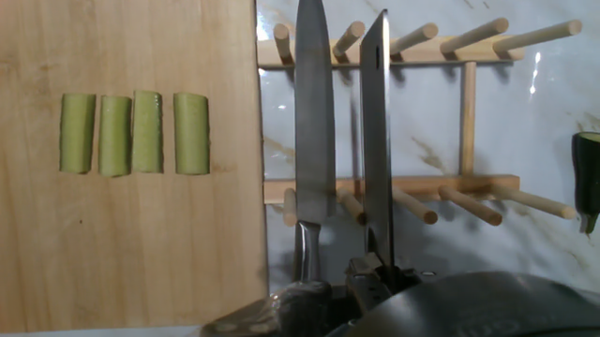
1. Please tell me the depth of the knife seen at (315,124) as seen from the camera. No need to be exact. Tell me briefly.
Somewhere near 32 cm.
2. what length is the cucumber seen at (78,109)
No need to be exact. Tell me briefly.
Estimated 6 cm.
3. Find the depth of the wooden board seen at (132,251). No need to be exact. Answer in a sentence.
That's 35 cm.
